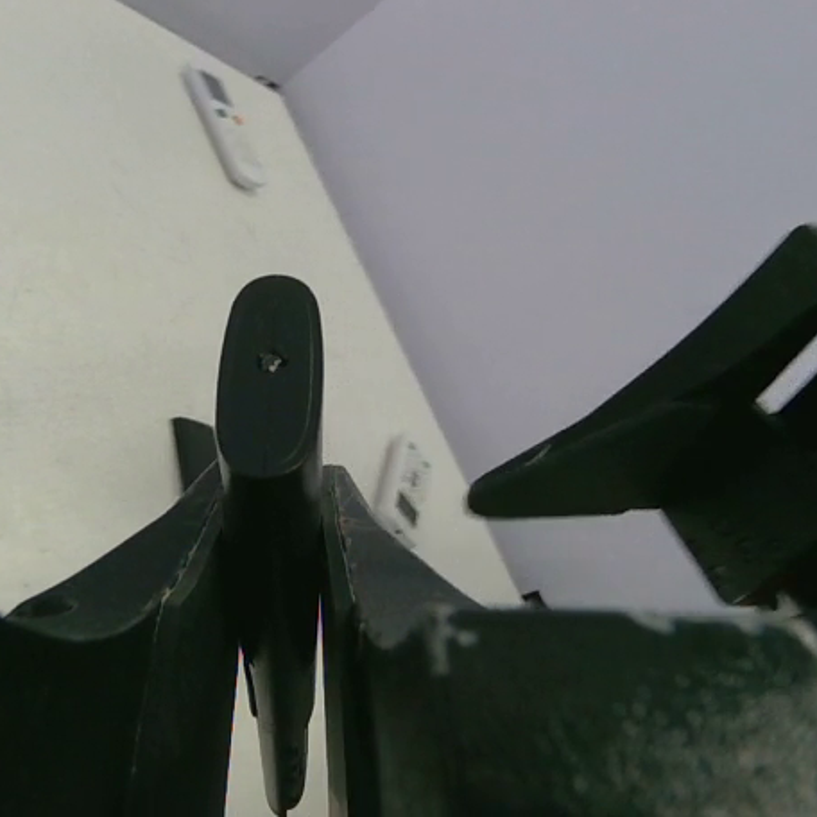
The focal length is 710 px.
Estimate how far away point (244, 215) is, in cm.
67.7
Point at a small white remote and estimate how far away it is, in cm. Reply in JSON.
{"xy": [224, 126], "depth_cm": 69.0}
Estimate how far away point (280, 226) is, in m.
0.731
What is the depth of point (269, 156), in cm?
79.5
